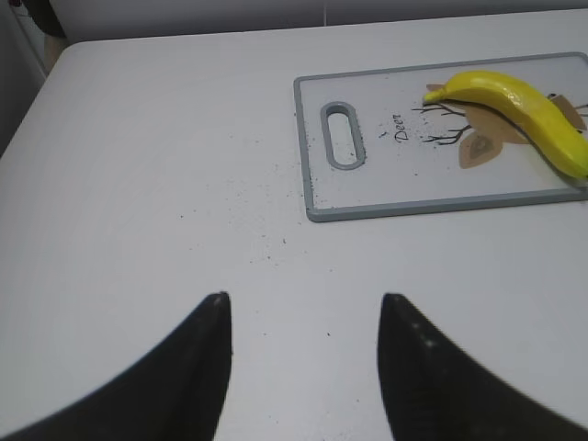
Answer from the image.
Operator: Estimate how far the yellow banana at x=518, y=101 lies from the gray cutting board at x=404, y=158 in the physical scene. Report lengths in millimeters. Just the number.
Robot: 130
